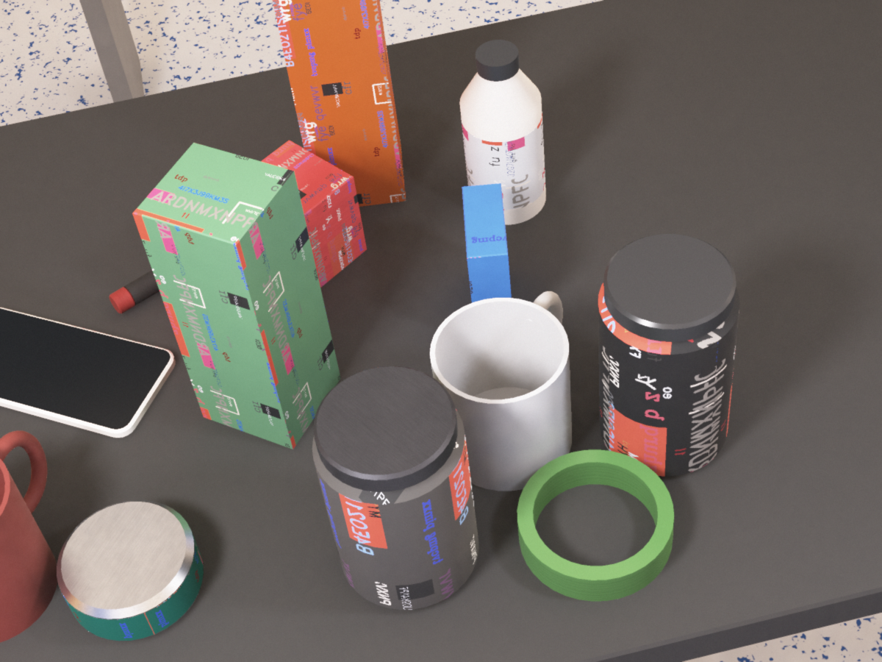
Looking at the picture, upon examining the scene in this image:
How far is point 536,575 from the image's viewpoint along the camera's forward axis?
0.88 meters

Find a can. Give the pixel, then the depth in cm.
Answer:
(130, 570), 86.5 cm

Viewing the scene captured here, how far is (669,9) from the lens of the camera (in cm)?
123.7

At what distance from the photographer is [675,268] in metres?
0.84

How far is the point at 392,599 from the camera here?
855mm

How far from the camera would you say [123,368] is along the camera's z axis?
1.01 meters

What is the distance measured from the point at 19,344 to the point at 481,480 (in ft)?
1.18

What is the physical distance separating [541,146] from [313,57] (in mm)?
178

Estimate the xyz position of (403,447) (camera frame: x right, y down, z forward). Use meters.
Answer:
(-0.020, 0.063, 0.779)

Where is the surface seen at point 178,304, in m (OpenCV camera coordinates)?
(-0.162, -0.017, 0.888)

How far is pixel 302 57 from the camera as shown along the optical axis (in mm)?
997

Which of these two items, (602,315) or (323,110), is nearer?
(602,315)

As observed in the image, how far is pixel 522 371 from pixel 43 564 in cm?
32.9

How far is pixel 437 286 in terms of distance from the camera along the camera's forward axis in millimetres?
1045

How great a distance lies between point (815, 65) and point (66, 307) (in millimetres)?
627

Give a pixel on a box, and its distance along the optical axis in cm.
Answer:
(486, 242), 94.7 cm

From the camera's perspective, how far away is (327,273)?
105.2 cm

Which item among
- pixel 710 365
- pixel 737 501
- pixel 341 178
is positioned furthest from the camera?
pixel 341 178

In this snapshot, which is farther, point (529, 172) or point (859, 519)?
point (529, 172)
